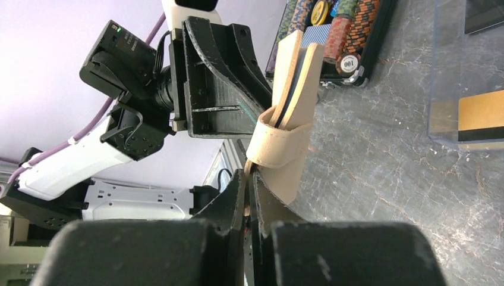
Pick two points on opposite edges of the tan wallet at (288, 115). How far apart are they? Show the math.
Actual size ≈ 2.5 cm
Opposite edges: (266, 110), (312, 122)
Apparent size = √((312 - 266)² + (122 - 110)²) = 48 px
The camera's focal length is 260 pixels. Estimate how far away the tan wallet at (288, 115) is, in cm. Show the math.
Depth = focal length × actual size / apparent size = 260 × 2.5 / 48 = 13.5 cm
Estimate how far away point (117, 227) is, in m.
0.033
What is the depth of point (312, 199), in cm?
44.7
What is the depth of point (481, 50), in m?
0.275
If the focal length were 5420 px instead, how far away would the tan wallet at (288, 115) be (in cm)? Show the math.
Depth = focal length × actual size / apparent size = 5420 × 2.5 / 48 = 282.3 cm
